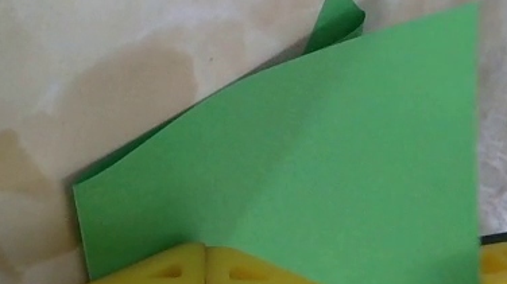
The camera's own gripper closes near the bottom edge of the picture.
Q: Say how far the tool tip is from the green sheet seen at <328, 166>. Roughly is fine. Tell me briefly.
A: Close to 36 millimeters.
